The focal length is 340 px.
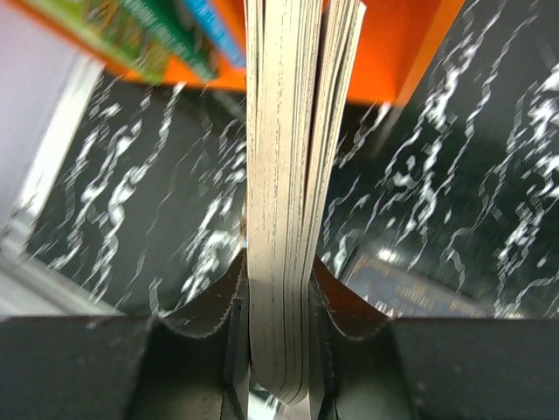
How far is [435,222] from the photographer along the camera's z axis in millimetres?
367

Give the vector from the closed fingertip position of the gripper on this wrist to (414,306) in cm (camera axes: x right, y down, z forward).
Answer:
(13.6, 7.5, 19.8)

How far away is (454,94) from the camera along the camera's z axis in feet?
1.196

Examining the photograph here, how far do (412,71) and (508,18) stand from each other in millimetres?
169

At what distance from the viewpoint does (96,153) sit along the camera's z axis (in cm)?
43.9

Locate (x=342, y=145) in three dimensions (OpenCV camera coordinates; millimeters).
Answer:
(67, -76, 384)

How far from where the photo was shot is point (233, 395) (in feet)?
0.262

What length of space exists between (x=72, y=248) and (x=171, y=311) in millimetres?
159

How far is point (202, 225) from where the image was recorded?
16.27 inches

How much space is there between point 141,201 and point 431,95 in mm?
361

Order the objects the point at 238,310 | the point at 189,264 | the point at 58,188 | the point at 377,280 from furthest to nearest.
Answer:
the point at 58,188
the point at 189,264
the point at 377,280
the point at 238,310

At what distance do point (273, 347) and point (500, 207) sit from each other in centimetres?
33.9

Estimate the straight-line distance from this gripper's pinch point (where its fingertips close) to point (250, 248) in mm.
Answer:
46

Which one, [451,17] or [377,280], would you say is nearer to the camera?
[451,17]

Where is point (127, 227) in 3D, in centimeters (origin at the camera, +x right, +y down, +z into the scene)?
(-19.6, 1.7, 43.1)

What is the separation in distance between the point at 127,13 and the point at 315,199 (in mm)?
328

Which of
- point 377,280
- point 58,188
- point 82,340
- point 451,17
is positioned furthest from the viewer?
point 58,188

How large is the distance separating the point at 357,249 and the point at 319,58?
1.015 ft

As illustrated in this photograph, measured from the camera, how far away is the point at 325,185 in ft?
0.333

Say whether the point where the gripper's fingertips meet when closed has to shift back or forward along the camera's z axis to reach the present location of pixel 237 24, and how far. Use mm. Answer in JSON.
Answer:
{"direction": "forward", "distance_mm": 104}

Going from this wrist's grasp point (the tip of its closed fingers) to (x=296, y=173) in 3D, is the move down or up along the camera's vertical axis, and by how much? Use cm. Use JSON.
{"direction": "up", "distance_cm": 3.1}

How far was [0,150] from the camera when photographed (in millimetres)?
456

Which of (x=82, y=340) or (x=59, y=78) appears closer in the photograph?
(x=82, y=340)

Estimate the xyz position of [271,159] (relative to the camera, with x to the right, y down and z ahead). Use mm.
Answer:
(-3, -15, 95)

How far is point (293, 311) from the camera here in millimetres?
111

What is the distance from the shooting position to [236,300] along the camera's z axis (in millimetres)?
92
